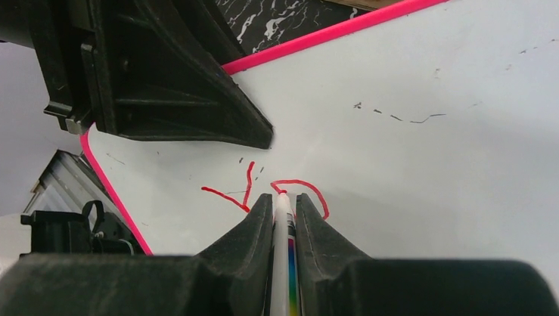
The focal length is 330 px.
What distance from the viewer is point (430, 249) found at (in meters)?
0.191

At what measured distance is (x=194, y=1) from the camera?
6.28 inches

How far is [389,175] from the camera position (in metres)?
0.182

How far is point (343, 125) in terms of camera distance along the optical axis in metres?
0.177

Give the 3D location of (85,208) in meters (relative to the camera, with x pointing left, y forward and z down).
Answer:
(0.274, 0.467, 0.071)

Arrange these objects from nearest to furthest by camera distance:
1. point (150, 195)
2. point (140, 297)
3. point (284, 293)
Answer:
point (140, 297)
point (284, 293)
point (150, 195)

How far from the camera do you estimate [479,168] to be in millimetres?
168

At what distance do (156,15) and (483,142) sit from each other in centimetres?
16.2

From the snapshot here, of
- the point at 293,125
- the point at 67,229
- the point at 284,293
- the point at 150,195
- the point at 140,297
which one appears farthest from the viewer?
the point at 67,229

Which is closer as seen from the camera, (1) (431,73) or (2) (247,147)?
(1) (431,73)

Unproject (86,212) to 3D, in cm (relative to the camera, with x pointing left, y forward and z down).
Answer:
(26.7, 45.8, 7.5)

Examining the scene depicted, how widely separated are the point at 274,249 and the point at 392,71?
104mm

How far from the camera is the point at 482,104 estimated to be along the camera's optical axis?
15.6 centimetres

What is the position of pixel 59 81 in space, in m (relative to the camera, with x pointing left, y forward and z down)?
(0.093, 0.141, -0.033)

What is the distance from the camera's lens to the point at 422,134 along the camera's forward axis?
168 millimetres

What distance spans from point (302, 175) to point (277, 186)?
0.057 ft

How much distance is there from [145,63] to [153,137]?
0.131ft

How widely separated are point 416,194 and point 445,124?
43mm

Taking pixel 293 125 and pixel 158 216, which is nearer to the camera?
pixel 293 125

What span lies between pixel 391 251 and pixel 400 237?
0.44 inches

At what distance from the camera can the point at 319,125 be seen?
0.590 feet

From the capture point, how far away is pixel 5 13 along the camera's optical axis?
0.135 metres
